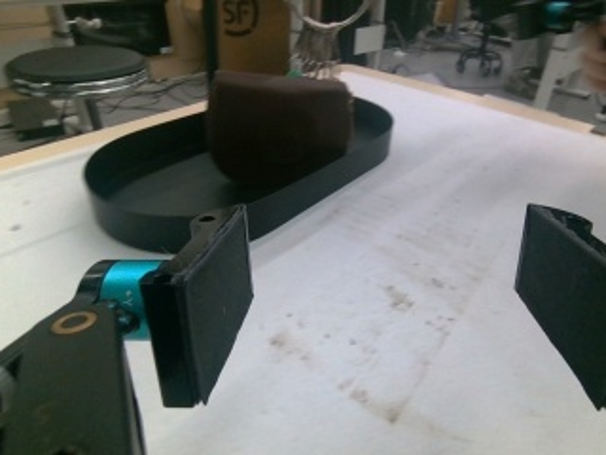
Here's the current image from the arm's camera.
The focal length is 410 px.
Q1. Imagine someone sliding the brown pouch over to the black tray at pixel (158, 182). Right or left, in the image? Answer in JSON.
A1. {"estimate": "left"}

Q2. Suppose the fingers open to 50 millimetres. Is the brown pouch too wide to slip between them? Answer in JSON.
A2. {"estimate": true}

